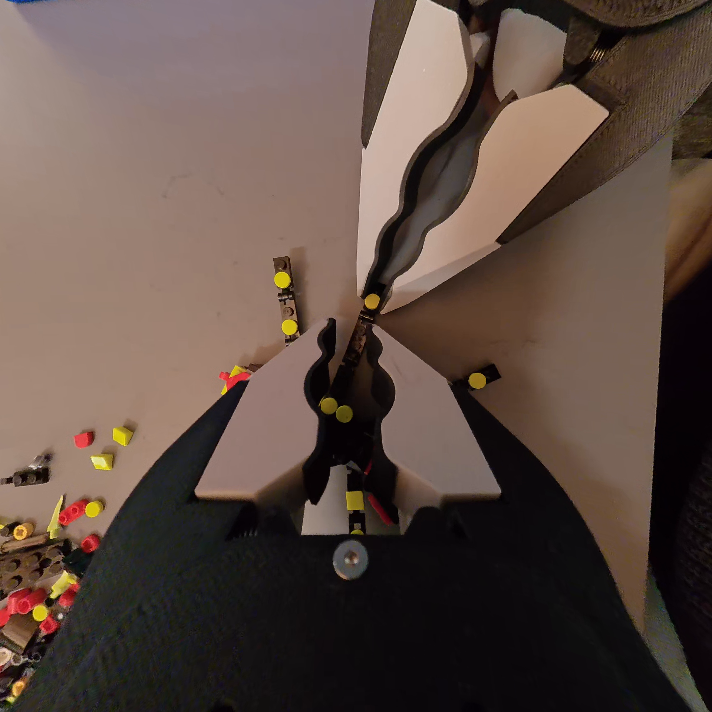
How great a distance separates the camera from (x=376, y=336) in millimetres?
122

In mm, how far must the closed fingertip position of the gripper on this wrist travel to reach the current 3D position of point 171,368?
107

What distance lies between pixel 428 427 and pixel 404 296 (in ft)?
0.248

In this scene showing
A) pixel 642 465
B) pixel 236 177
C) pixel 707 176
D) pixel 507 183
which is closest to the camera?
pixel 507 183

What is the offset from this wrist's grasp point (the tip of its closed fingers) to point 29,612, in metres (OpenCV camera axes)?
(-0.174, 0.151, 0.007)

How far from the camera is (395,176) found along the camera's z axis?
11.2cm

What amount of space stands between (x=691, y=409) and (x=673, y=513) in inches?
2.05

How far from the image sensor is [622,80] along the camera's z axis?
76 mm

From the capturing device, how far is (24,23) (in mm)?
189

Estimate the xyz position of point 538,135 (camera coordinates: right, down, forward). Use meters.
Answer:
(0.054, -0.065, 0.088)

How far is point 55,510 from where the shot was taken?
16.4 cm

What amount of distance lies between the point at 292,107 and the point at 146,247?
0.118 m

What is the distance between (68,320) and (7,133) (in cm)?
12.6

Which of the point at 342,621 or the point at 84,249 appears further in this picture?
the point at 84,249

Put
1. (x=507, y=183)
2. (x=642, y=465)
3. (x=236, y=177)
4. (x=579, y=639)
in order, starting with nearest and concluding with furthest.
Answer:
1. (x=579, y=639)
2. (x=507, y=183)
3. (x=642, y=465)
4. (x=236, y=177)

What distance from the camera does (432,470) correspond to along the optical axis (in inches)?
2.71

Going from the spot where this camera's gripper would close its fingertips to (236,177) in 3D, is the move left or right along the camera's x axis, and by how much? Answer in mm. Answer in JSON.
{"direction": "left", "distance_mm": 69}

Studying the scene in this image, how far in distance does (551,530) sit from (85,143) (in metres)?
0.286

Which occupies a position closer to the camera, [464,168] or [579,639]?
[579,639]

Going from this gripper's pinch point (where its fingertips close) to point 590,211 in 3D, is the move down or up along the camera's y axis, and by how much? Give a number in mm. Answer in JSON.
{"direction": "up", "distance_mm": 62}

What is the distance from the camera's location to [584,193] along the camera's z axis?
0.089m

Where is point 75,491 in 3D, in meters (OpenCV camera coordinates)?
(-0.156, 0.075, 0.165)

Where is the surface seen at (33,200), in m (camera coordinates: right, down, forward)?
(-0.194, -0.093, 0.180)

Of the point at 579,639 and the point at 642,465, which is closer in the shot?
the point at 579,639

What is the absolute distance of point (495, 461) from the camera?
0.071m

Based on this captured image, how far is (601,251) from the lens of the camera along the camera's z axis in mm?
157
